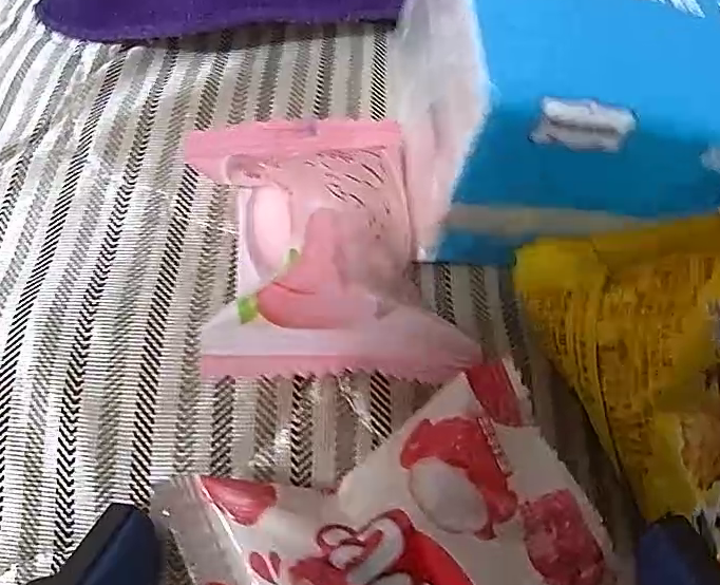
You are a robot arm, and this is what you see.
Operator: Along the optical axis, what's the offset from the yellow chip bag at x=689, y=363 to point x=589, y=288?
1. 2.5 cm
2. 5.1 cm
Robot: 1.
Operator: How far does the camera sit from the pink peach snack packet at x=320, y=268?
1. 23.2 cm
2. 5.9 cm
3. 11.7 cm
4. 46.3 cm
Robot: 3.
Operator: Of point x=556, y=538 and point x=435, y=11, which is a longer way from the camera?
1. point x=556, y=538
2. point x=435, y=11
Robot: 2.
